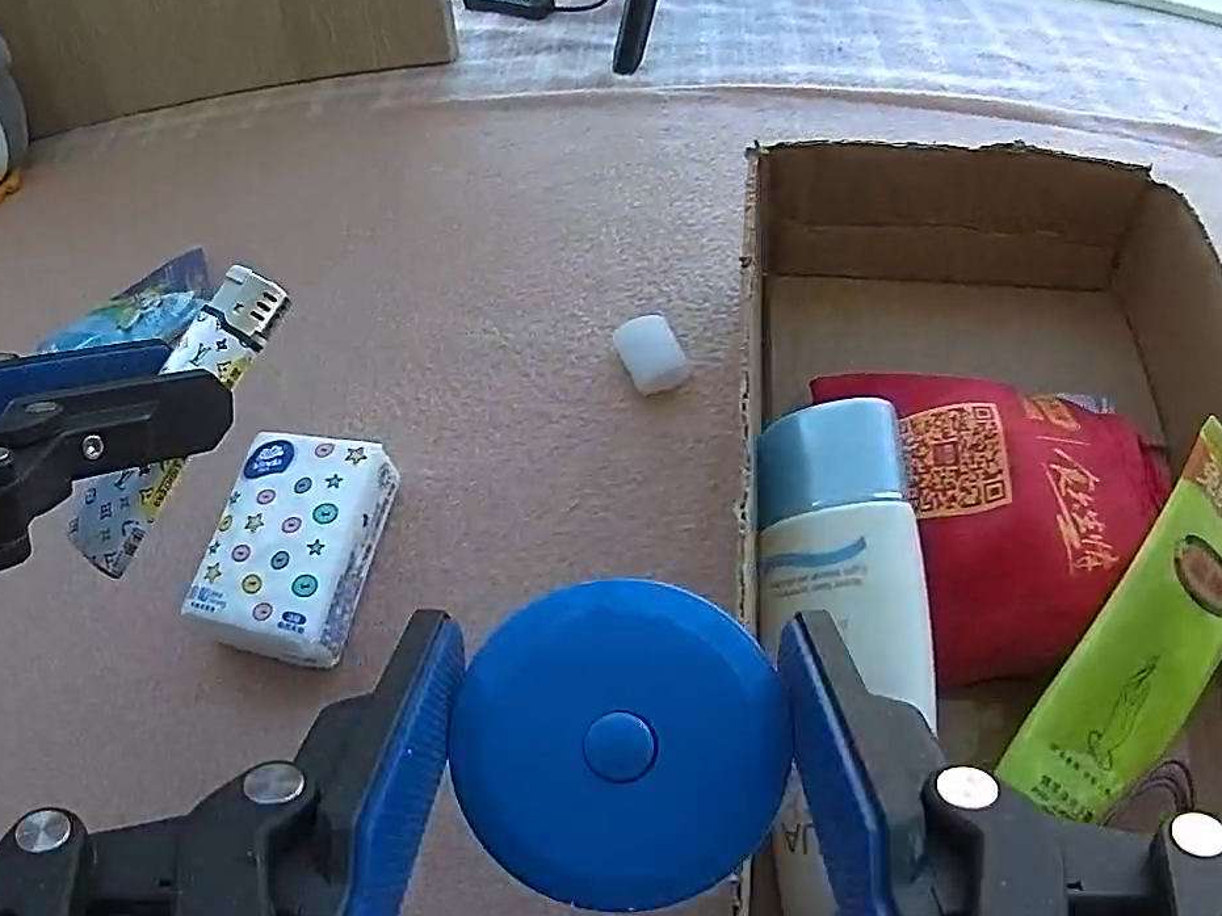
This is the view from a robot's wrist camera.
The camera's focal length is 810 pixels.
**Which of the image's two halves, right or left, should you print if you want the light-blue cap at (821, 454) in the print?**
right

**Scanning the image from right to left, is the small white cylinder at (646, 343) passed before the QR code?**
no

